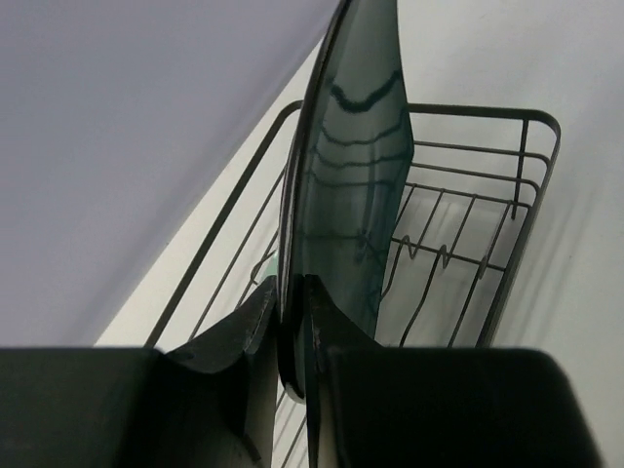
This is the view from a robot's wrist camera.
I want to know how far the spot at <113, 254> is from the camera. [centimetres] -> roughly 55.2 centimetres
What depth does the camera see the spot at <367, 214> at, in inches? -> roughly 8.1 inches
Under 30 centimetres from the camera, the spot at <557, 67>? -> no
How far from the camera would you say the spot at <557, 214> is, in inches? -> roughly 12.6 inches
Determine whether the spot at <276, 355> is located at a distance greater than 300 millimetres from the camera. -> no
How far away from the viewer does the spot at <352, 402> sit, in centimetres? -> roughly 3.2 centimetres
